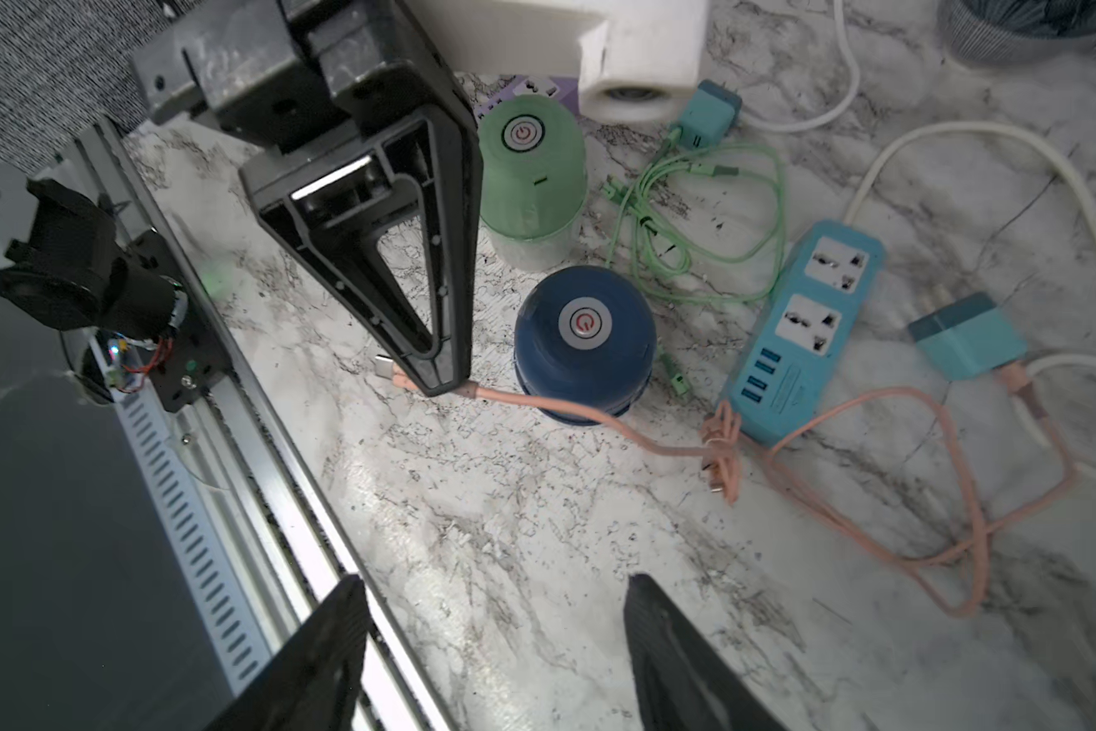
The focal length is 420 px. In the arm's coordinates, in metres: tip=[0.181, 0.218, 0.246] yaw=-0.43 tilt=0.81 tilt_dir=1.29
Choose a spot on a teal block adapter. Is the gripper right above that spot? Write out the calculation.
Teal block adapter: at (958, 340)
Going straight down, the gripper lands at: (545, 545)
Error right in the image ≈ 0.282 m
Error up in the image ≈ 0.126 m
Image right, in the arm's axes = (cos(yaw), sin(yaw)) = (cos(-0.43), sin(-0.43)) = (0.909, -0.417)
Image up, in the arm's axes = (-sin(yaw), cos(yaw)) = (0.417, 0.909)
Move = error right × image right + error up × image up = 0.282 × (0.909, -0.417) + 0.126 × (0.417, 0.909) = (0.309, -0.003) m
New position = tip + move = (0.181, 0.218) + (0.309, -0.003) = (0.490, 0.215) m
Distance to move = √(0.309² + (-0.003)²) = 0.309 m
Lined up (within 0.02 m)? 0.309 ≥ 0.02, so no
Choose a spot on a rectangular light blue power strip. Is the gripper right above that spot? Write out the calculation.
Rectangular light blue power strip: at (801, 331)
Going straight down, the gripper lands at: (545, 545)
Error right in the image ≈ 0.187 m
Error up in the image ≈ 0.137 m
Image right, in the arm's axes = (cos(yaw), sin(yaw)) = (cos(-0.43), sin(-0.43)) = (0.909, -0.417)
Image up, in the arm's axes = (-sin(yaw), cos(yaw)) = (0.417, 0.909)
Move = error right × image right + error up × image up = 0.187 × (0.909, -0.417) + 0.137 × (0.417, 0.909) = (0.227, 0.047) m
New position = tip + move = (0.181, 0.218) + (0.227, 0.047) = (0.408, 0.265) m
Distance to move = √(0.227² + 0.047²) = 0.232 m
Lined up (within 0.02 m)? 0.232 ≥ 0.02, so no
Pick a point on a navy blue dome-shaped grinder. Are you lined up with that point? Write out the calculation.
Navy blue dome-shaped grinder: at (585, 337)
Going straight down, the gripper lands at: (545, 545)
Error right in the image ≈ 0.030 m
Error up in the image ≈ 0.107 m
Image right, in the arm's axes = (cos(yaw), sin(yaw)) = (cos(-0.43), sin(-0.43)) = (0.909, -0.417)
Image up, in the arm's axes = (-sin(yaw), cos(yaw)) = (0.417, 0.909)
Move = error right × image right + error up × image up = 0.030 × (0.909, -0.417) + 0.107 × (0.417, 0.909) = (0.072, 0.085) m
New position = tip + move = (0.181, 0.218) + (0.072, 0.085) = (0.253, 0.303) m
Distance to move = √(0.072² + 0.085²) = 0.111 m
Lined up (within 0.02 m)? 0.111 ≥ 0.02, so no
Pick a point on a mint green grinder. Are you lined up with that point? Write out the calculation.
Mint green grinder: at (529, 176)
Going straight down, the gripper lands at: (545, 545)
Error right in the image ≈ 0.001 m
Error up in the image ≈ 0.217 m
Image right, in the arm's axes = (cos(yaw), sin(yaw)) = (cos(-0.43), sin(-0.43)) = (0.909, -0.417)
Image up, in the arm's axes = (-sin(yaw), cos(yaw)) = (0.417, 0.909)
Move = error right × image right + error up × image up = 0.001 × (0.909, -0.417) + 0.217 × (0.417, 0.909) = (0.091, 0.197) m
New position = tip + move = (0.181, 0.218) + (0.091, 0.197) = (0.272, 0.415) m
Distance to move = √(0.091² + 0.197²) = 0.217 m
Lined up (within 0.02 m)? 0.217 ≥ 0.02, so no
